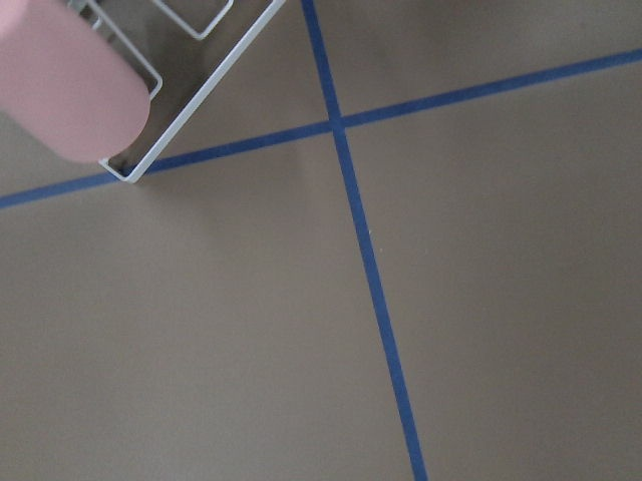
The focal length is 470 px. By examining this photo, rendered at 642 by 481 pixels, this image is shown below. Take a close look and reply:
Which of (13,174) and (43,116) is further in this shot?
(13,174)

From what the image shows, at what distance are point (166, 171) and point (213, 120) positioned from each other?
5.6cm

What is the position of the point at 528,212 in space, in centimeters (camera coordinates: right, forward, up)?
(16.0, 36.2, 2.4)

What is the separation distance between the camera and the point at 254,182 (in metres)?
0.373

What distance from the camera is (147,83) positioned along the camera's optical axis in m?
0.376

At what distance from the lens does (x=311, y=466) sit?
1.200 ft

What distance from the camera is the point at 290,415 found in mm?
367

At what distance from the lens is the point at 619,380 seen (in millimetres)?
356

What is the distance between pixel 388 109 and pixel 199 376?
0.853 feet

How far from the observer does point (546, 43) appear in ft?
1.193

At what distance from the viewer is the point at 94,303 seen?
37.7cm

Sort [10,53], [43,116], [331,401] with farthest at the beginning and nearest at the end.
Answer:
[331,401]
[43,116]
[10,53]

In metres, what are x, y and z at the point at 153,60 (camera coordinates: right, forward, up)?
(-0.135, 0.375, 0.147)

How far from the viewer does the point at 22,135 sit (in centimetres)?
38.3

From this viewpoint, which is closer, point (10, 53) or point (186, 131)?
point (10, 53)

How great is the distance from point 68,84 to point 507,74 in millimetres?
308

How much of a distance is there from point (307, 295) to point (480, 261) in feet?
0.453

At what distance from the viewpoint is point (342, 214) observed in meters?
0.369

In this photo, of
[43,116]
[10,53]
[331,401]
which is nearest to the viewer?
[10,53]

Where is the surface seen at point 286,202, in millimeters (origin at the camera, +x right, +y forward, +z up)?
(-28, 371, 32)

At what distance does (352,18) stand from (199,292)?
250mm

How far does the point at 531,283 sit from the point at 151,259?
299 millimetres
